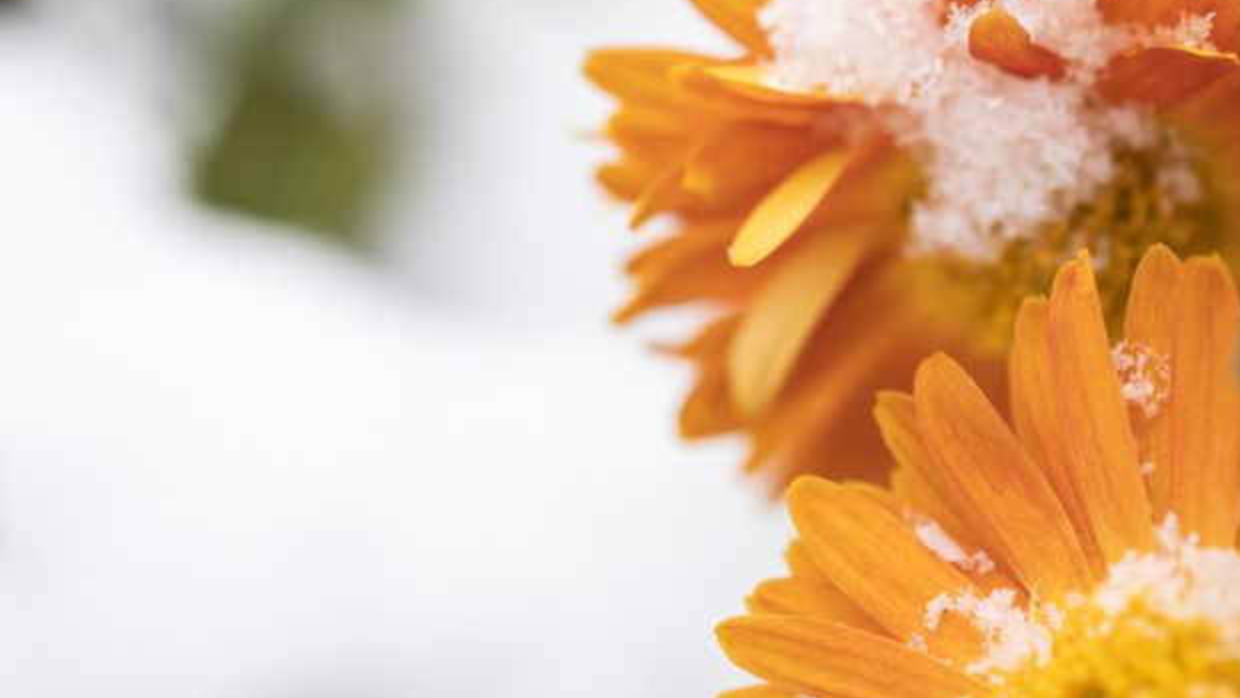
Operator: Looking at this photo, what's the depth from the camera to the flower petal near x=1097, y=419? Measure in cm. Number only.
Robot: 11.4
